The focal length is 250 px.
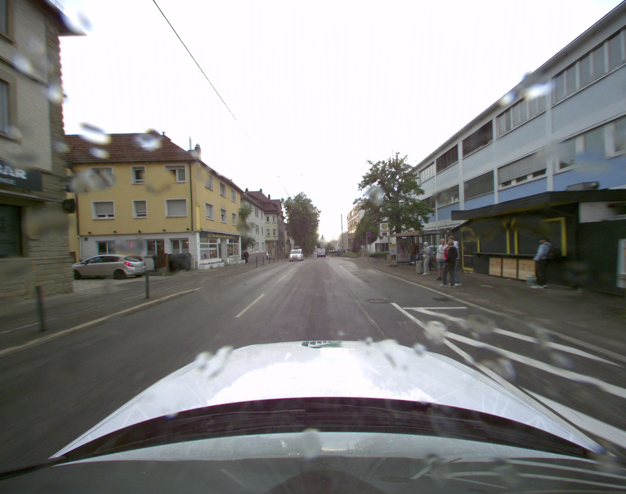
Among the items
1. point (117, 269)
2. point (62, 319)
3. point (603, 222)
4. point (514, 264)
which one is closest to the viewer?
point (62, 319)

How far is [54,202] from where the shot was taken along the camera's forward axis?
30.9ft

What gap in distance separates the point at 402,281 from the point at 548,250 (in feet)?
17.2

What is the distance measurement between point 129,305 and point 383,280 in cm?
986

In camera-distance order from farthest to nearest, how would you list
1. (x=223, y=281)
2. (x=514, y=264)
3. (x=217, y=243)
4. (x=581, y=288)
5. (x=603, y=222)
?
(x=217, y=243), (x=223, y=281), (x=514, y=264), (x=581, y=288), (x=603, y=222)

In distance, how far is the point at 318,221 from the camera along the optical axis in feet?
205

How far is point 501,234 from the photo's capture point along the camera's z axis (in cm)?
1047

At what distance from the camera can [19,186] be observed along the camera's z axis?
322 inches

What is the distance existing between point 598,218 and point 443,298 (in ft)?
17.3

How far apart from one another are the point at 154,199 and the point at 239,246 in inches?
503

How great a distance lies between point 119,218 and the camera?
813 inches

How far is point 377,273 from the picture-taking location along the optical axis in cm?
1533

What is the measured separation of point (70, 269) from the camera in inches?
399

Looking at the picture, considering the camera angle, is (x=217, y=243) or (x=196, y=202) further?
(x=217, y=243)

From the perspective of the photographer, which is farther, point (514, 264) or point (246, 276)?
point (246, 276)

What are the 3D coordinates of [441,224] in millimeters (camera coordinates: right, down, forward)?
(12243, -2151, 23202)

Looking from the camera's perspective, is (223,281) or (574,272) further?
(223,281)

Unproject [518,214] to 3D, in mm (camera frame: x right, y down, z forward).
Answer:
(8059, -1243, 9472)

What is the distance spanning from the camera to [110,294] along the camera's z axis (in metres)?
9.68

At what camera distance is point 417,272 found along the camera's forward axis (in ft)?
44.2

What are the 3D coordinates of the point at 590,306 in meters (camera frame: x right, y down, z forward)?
(6.52, 1.38, 5.65)

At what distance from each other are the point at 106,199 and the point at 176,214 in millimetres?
5645

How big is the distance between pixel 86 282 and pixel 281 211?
62682 millimetres
